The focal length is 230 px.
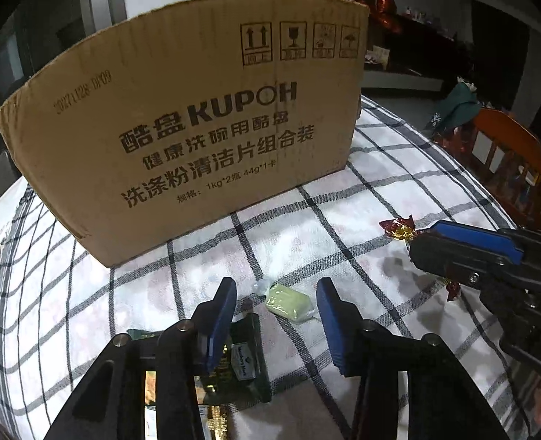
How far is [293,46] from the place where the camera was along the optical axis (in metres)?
0.096

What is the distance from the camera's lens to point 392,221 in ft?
0.371

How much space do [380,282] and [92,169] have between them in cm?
18.9

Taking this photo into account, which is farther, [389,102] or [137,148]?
[389,102]

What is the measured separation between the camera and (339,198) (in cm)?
18.4

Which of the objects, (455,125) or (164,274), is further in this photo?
(455,125)

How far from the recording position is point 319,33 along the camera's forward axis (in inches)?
3.72

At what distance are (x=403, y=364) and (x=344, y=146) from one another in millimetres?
169

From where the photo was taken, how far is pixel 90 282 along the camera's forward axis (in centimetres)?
14.3

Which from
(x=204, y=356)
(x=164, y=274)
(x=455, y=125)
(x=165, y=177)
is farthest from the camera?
(x=455, y=125)

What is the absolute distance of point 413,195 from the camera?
183 mm

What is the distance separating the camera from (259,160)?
0.488 feet

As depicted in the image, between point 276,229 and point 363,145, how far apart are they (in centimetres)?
15.2

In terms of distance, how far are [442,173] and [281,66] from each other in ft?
0.718

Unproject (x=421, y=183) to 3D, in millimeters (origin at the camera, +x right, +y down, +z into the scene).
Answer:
(154, -38, 192)

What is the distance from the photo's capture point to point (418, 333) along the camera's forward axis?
10.8 cm

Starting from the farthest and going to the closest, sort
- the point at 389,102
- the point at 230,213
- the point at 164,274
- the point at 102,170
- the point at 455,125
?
the point at 389,102
the point at 455,125
the point at 230,213
the point at 164,274
the point at 102,170

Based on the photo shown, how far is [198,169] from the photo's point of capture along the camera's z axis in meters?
0.131

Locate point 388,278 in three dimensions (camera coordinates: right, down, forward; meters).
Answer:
(0.081, 0.040, 0.136)

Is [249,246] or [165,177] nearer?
[165,177]

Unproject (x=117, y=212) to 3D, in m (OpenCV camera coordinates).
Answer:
(-0.097, -0.005, 0.119)

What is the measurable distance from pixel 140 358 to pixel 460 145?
1.788 feet

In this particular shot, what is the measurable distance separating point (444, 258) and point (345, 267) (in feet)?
0.251
